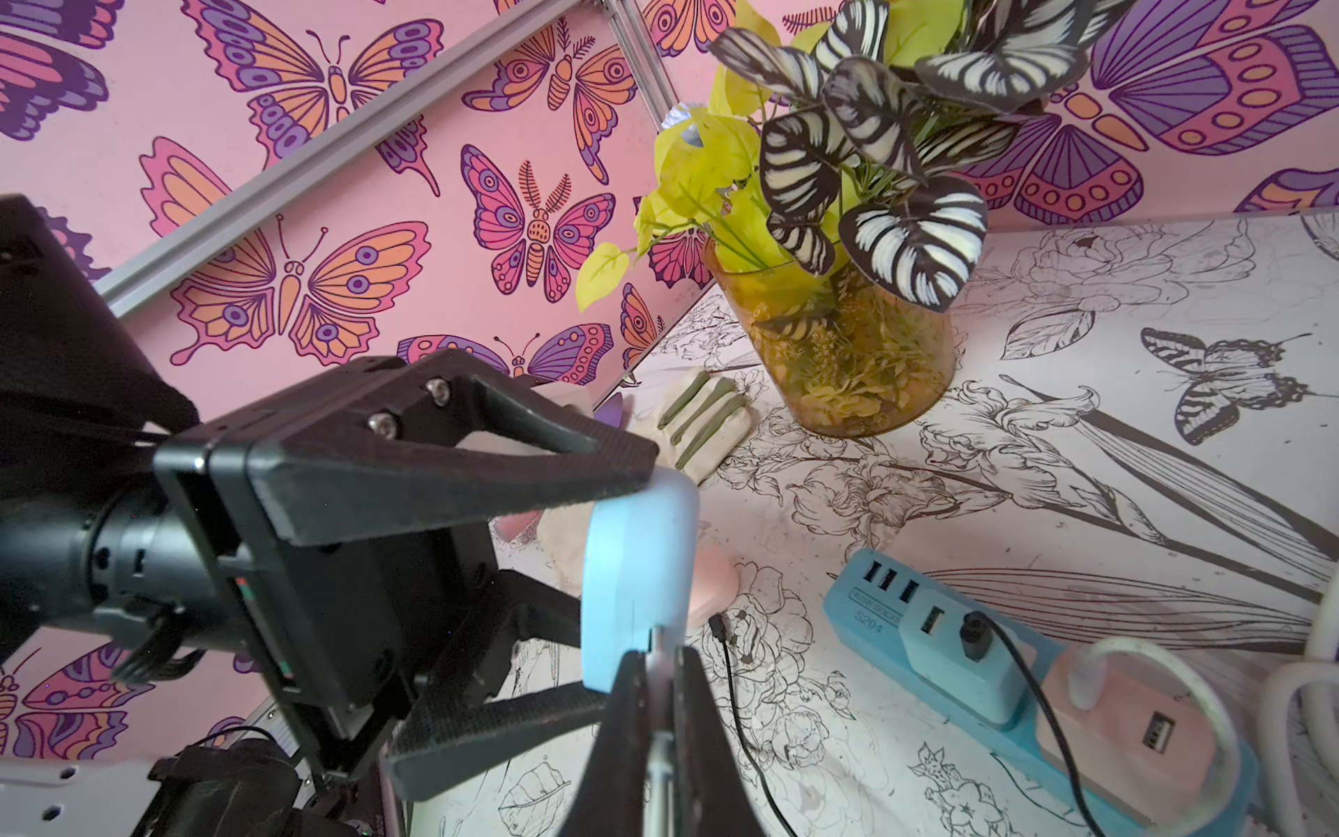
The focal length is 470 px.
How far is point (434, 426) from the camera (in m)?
0.123
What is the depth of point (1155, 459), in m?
0.269
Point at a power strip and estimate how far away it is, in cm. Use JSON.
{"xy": [867, 602], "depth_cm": 26.5}
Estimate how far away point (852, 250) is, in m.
0.221
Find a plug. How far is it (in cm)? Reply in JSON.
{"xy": [1141, 742], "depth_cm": 15.1}
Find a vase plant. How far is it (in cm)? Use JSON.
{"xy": [806, 167], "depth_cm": 20.6}
